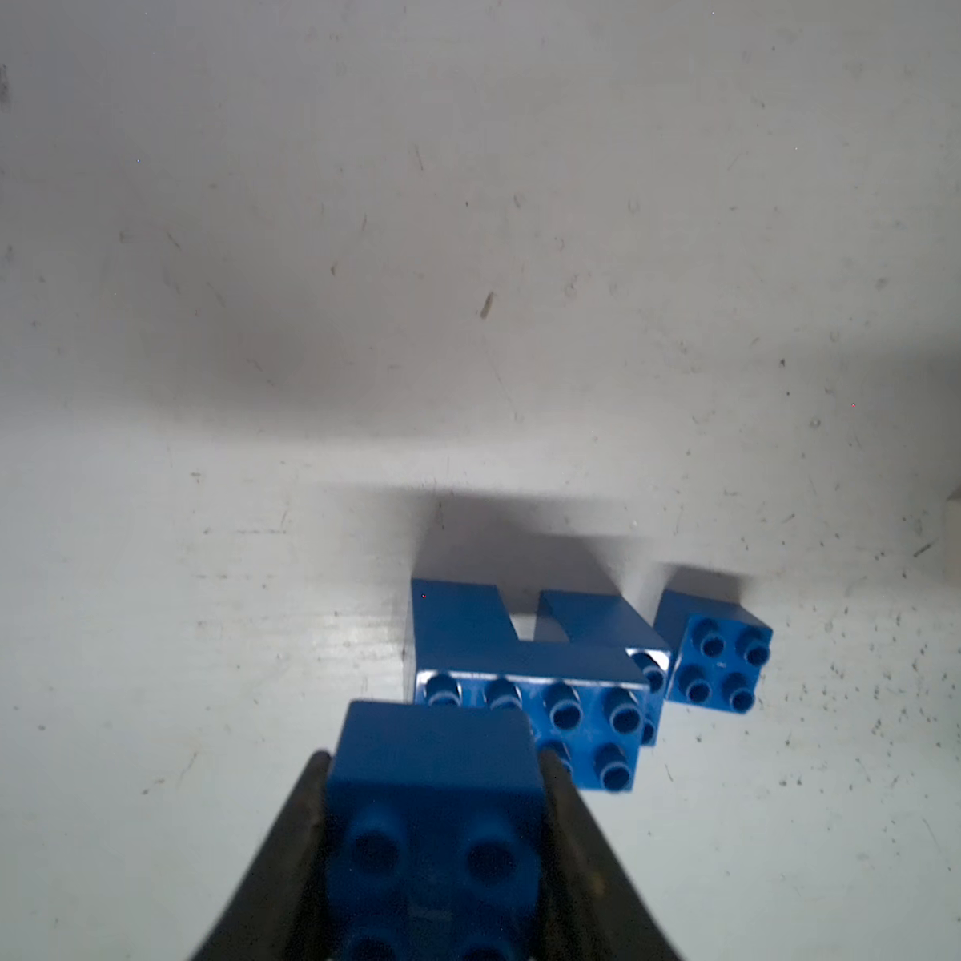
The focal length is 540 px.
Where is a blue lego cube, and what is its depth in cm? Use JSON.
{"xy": [579, 692], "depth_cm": 14.3}
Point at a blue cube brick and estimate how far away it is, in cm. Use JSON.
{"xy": [435, 789], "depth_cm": 7.6}
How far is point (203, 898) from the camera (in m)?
0.212
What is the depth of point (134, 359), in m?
0.175
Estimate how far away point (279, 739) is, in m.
0.201
